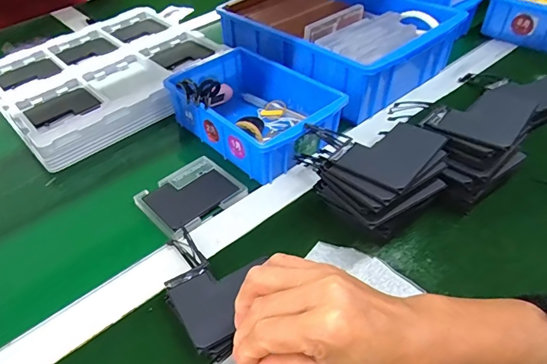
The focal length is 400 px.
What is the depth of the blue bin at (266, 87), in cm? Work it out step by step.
Opposite edges: (171, 74), (293, 166)
Actual span ~ 19.3 cm
Span in the image = sqrt((293 - 171)**2 + (166 - 74)**2) = 153 px
Depth = focal length * actual span / span in the image = 400 * 19.3 / 153 = 50.5 cm
